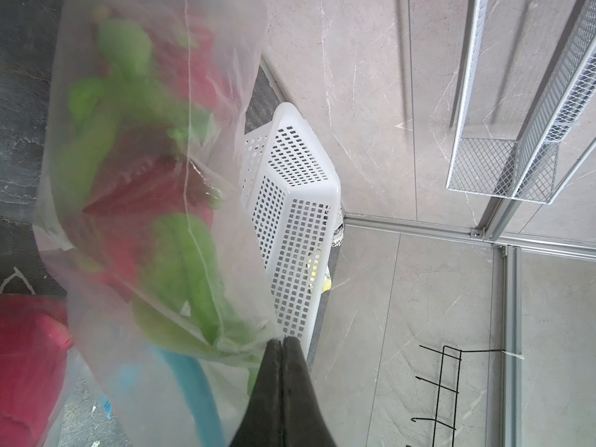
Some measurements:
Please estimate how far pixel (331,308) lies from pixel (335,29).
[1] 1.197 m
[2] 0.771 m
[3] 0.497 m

2

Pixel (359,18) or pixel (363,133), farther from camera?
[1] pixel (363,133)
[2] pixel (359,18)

1

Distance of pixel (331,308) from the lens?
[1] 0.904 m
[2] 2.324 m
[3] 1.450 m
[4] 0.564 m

1

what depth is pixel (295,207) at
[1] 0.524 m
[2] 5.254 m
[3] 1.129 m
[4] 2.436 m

1

